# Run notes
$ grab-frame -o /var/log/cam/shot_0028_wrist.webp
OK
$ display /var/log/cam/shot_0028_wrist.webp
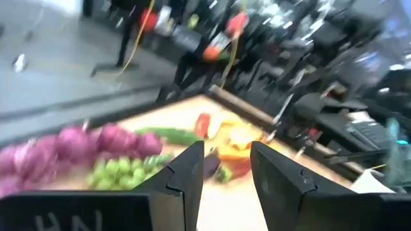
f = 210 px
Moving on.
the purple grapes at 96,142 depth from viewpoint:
0.35m
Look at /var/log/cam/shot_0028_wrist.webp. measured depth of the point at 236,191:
0.48m
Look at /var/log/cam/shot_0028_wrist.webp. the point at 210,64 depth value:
2.73m
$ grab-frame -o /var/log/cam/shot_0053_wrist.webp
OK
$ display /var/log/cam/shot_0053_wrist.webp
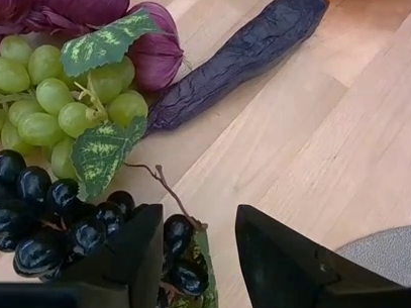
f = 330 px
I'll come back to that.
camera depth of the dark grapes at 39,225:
0.17m
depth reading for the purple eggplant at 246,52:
0.24m
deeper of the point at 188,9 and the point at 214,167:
the point at 188,9
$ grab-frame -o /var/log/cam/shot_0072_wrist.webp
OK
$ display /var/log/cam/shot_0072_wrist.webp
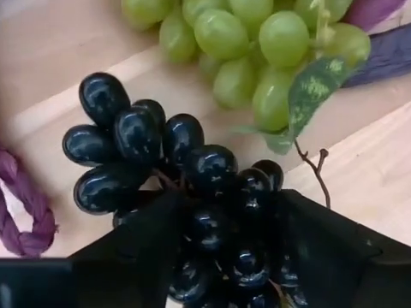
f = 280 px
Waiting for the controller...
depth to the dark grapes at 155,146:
0.11m
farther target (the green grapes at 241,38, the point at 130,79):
the point at 130,79
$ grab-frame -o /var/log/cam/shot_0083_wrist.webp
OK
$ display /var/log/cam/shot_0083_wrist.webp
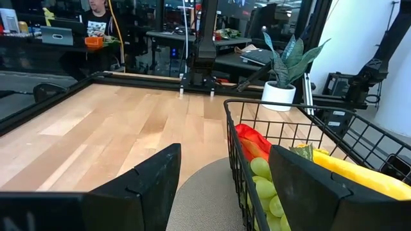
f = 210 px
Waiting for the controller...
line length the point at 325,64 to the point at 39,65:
4.61m
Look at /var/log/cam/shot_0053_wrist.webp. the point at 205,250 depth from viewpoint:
0.19m
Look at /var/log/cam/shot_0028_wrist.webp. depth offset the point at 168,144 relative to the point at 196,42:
-2.22m
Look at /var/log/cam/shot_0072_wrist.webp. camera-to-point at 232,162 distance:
0.10m
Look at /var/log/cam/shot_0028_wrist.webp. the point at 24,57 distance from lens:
2.05m
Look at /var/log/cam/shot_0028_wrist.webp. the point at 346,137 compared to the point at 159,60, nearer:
the point at 346,137
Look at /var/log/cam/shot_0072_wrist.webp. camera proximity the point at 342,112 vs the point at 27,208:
the point at 27,208
